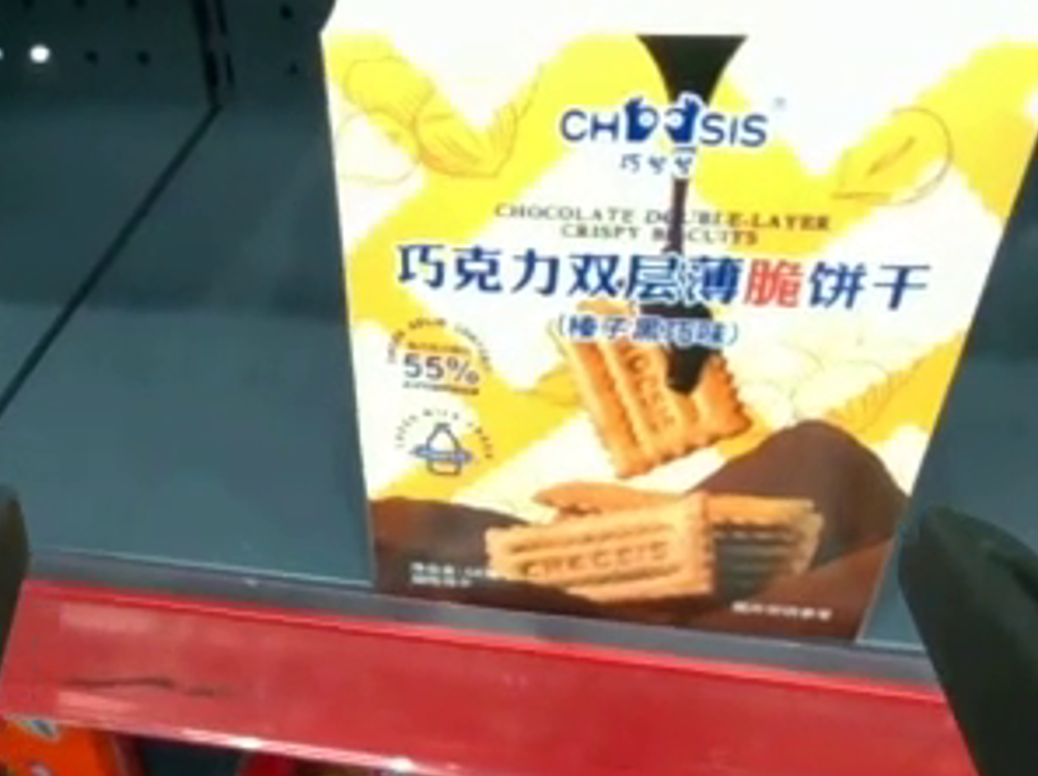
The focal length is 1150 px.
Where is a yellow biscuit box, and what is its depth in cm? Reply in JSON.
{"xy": [686, 145], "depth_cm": 18.3}
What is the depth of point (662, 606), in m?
0.257
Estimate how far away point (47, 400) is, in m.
0.351
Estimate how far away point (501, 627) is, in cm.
26.5
